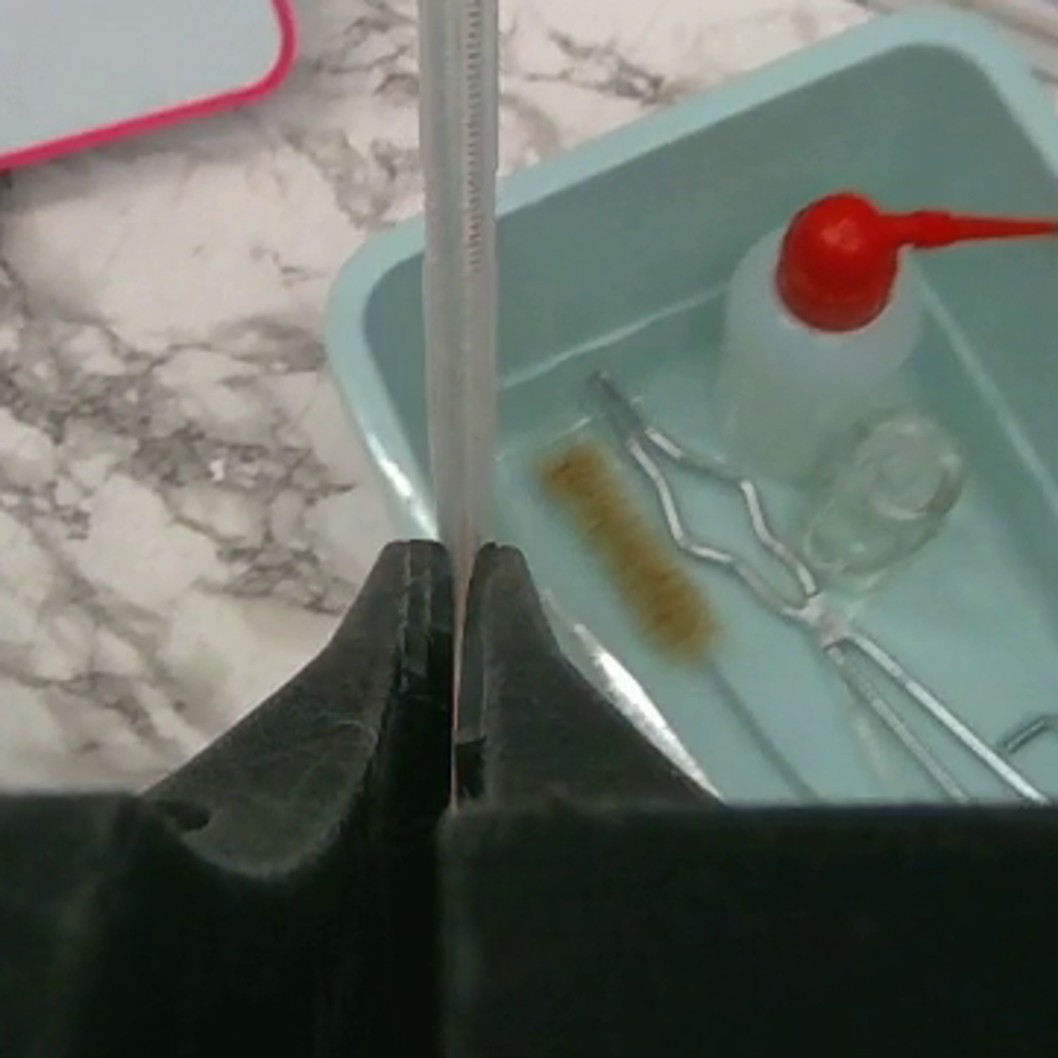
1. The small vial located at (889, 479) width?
3.9 cm
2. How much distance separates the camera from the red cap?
34.2 cm
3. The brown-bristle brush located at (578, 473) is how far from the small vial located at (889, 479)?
12.7 cm
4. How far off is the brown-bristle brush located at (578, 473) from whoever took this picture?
47.2 cm
